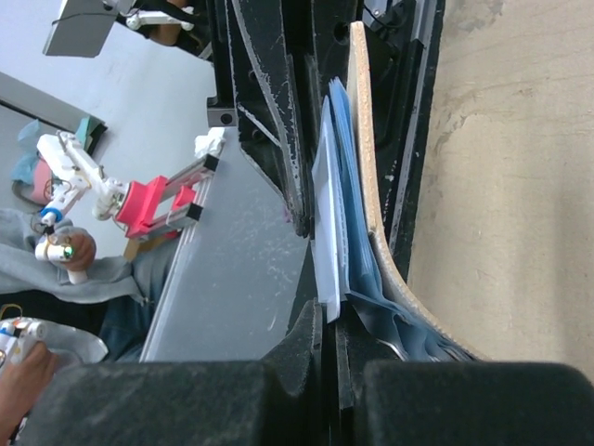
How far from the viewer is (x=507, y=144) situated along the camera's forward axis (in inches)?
11.28

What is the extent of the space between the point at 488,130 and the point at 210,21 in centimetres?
22.3

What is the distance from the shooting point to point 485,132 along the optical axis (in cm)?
30.8

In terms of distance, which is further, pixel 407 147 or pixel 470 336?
pixel 407 147

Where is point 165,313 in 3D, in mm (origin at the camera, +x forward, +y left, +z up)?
(765, 240, -167)

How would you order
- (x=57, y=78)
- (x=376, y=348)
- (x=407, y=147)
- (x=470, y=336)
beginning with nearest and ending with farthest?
(x=376, y=348)
(x=470, y=336)
(x=407, y=147)
(x=57, y=78)

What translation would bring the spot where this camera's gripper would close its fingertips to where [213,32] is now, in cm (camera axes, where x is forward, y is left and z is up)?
(5.4, 5.2, 12.9)

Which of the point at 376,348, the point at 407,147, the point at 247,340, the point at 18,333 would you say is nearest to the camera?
the point at 376,348

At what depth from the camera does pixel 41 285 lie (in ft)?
3.567

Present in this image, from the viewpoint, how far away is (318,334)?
0.345 ft

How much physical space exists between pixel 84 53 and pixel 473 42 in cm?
125.6

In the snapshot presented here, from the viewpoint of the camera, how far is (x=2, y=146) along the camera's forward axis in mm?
2566

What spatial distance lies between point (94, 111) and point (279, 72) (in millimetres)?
2902

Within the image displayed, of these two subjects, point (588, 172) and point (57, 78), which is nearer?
point (588, 172)

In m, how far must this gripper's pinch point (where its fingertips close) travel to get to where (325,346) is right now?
0.047

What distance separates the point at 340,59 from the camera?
16.5cm

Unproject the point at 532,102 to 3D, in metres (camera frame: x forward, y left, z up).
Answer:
(0.281, -0.173, 0.089)

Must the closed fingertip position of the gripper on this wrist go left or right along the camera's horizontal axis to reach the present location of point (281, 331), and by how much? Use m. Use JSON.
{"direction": "left", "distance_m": 0.027}

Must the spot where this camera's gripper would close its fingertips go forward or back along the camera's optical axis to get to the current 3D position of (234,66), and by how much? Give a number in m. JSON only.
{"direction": "forward", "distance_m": 0.047}

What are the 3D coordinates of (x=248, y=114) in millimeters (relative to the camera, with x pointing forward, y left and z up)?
(196, 23, 52)

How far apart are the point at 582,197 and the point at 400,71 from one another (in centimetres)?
25.3

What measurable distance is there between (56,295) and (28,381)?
0.237 m

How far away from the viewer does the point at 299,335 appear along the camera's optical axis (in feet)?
0.341

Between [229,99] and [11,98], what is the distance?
2.968 m

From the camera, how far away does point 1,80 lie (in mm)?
2544

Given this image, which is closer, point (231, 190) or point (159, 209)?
point (231, 190)

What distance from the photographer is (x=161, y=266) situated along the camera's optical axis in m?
1.045
